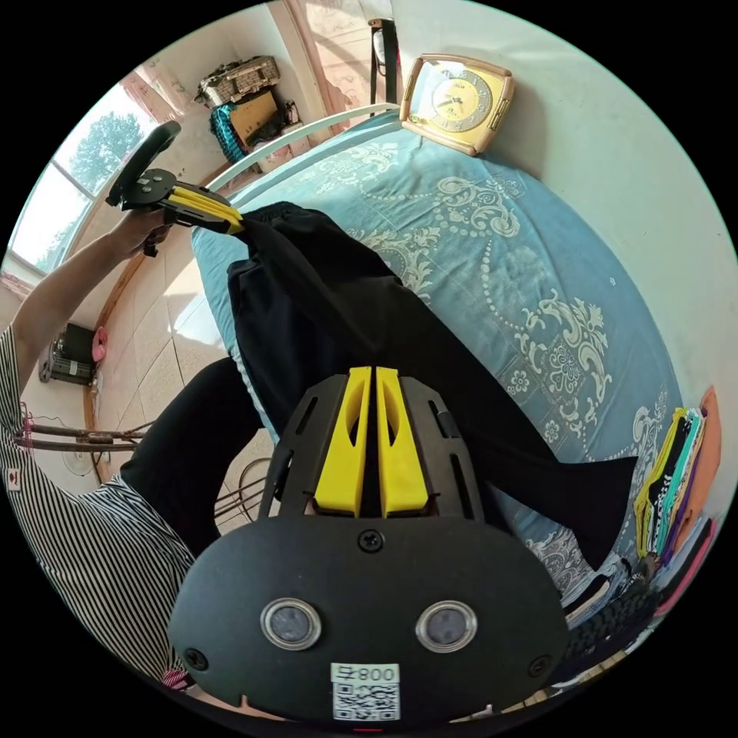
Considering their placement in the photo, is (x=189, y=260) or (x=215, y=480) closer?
(x=215, y=480)

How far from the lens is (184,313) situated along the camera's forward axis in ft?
4.498

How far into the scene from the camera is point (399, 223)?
1.414ft

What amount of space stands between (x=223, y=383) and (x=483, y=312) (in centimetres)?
55.6

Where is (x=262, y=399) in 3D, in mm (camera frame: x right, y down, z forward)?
(-203, 44, 395)

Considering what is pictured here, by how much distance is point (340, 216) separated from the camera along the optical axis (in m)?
0.458

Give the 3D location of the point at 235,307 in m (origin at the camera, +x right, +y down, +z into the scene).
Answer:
(-0.280, -0.147, 0.401)

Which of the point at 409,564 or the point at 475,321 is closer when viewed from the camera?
the point at 409,564

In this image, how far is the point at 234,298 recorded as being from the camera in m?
0.402

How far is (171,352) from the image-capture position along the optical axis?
1340 mm

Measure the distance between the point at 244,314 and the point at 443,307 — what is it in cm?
39.9

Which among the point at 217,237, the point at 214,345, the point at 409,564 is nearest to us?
the point at 409,564

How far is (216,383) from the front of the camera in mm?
399

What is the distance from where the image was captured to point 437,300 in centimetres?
39.1

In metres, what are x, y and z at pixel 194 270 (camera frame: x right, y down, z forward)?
(-1.519, -0.938, 1.409)

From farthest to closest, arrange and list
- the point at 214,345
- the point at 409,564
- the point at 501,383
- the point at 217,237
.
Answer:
the point at 214,345
the point at 217,237
the point at 501,383
the point at 409,564

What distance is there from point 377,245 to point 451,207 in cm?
23.2

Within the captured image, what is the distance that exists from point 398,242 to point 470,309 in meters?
0.216

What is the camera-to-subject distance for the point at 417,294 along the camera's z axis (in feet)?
1.311

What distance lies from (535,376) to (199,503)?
2.399ft

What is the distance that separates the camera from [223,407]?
1.321 ft

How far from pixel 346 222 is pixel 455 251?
0.270m
